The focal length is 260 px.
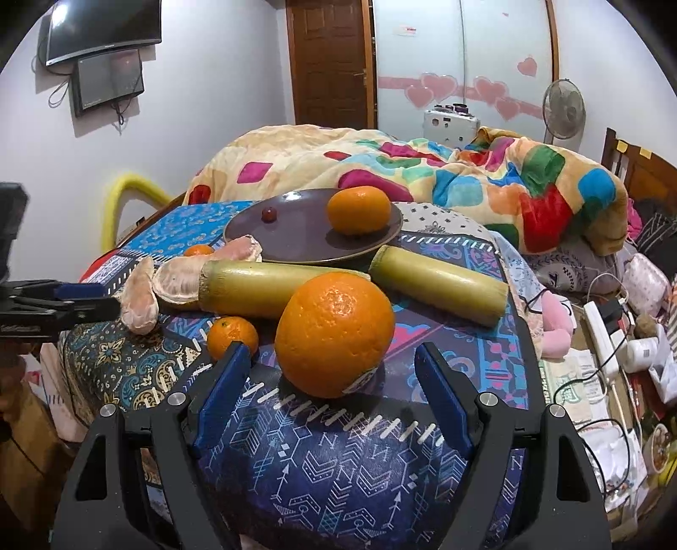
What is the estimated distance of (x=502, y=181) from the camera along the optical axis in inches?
23.11

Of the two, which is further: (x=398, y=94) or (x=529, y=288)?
(x=398, y=94)

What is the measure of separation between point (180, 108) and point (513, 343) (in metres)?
1.835

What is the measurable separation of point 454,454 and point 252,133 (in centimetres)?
93.9

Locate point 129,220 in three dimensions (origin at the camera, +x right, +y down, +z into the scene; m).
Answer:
(-1.059, -0.319, 1.054)

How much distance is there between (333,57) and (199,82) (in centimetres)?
142.3

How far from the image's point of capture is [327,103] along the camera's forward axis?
223.1 centimetres

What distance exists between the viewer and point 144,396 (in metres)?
0.130

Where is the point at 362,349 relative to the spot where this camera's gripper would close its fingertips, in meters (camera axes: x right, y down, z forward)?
(0.013, -0.007, -0.020)

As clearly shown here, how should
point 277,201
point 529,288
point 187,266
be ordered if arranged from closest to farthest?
point 187,266, point 277,201, point 529,288

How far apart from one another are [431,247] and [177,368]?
248 millimetres

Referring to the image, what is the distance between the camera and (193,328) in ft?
0.601

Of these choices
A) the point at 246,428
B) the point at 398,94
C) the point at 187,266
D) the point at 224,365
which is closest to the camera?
the point at 224,365

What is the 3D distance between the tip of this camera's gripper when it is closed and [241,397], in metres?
0.062

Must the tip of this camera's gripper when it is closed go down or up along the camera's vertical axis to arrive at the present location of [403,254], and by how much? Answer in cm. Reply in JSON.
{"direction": "up", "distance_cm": 5.7}

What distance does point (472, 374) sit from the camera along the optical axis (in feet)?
0.459

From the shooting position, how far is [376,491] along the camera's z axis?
9.3cm

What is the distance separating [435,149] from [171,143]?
142.7 cm

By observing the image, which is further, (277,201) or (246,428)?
(277,201)

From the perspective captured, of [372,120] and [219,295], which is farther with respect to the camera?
[372,120]

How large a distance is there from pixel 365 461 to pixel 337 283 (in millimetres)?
91

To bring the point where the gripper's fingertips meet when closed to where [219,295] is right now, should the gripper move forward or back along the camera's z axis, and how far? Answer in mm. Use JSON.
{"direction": "forward", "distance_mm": 24}

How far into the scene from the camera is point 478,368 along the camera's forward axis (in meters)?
0.142

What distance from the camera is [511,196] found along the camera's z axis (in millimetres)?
451

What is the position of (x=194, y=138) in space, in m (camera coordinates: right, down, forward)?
(-0.889, -0.930, 1.363)

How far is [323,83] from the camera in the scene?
2.101m

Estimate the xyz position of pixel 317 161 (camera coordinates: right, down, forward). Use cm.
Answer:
(-3.3, -29.6, 60.5)
